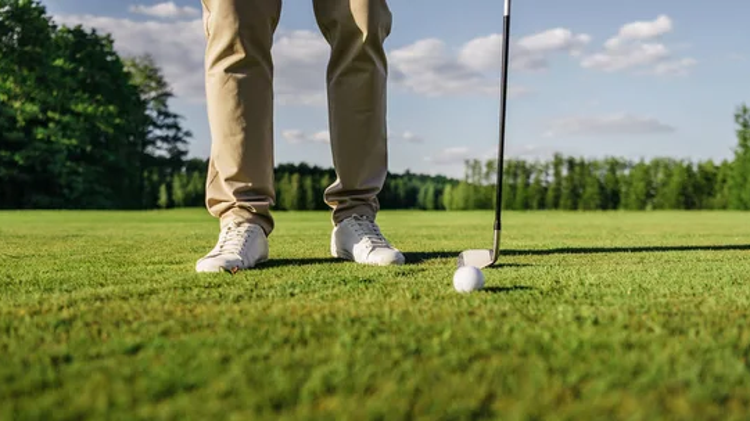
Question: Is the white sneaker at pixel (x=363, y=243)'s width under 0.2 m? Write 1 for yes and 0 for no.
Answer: 1

